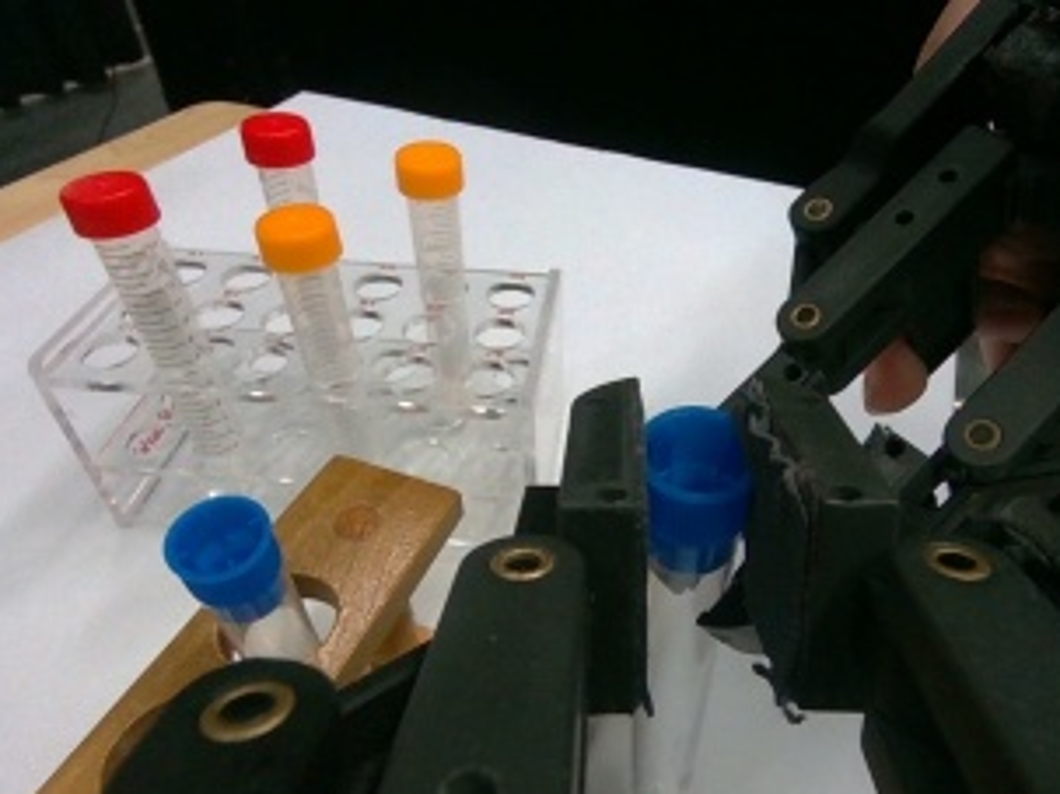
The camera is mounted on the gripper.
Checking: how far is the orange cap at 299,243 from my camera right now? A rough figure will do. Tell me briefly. Maybe 199 mm.
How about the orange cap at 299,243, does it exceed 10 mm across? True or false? true
